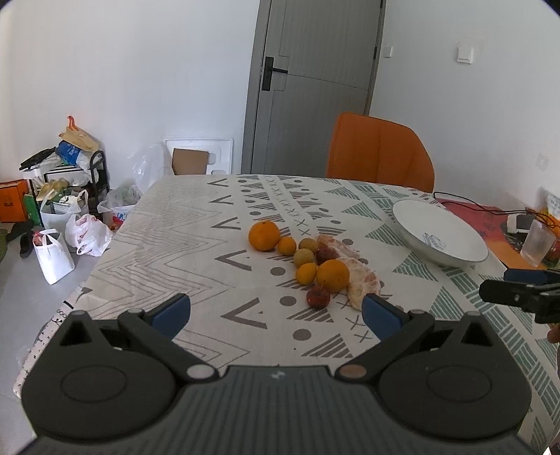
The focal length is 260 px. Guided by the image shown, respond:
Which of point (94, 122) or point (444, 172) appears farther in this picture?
point (94, 122)

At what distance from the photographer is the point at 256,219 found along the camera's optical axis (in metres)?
0.414

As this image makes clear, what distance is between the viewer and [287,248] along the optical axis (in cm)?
34.3

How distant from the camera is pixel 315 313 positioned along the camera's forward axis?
272mm

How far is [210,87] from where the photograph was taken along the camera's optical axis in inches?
56.99

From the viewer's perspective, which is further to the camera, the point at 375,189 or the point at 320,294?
the point at 375,189

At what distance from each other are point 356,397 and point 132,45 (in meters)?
1.922

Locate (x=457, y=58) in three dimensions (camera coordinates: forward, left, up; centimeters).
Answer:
(83.5, -88.9, 87.6)

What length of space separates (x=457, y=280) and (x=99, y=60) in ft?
6.808

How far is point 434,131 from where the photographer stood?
1.127 m

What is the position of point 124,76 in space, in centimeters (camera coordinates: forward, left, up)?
(125.1, 100.5, 103.3)

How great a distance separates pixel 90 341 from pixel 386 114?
1.861m

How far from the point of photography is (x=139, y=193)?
1494 mm

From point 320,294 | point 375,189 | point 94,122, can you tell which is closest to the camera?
point 320,294

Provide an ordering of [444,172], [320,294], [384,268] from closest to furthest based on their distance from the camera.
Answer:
[320,294], [384,268], [444,172]

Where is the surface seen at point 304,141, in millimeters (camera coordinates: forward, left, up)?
(1764, -186, 658)

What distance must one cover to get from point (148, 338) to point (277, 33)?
71.51 inches

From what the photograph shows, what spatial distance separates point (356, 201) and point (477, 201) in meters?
0.815

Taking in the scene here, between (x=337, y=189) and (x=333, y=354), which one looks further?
(x=337, y=189)

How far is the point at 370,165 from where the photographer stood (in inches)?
35.07

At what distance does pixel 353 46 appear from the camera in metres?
1.426

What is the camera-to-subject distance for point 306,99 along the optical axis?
1.603m

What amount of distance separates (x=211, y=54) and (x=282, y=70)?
47.8 centimetres
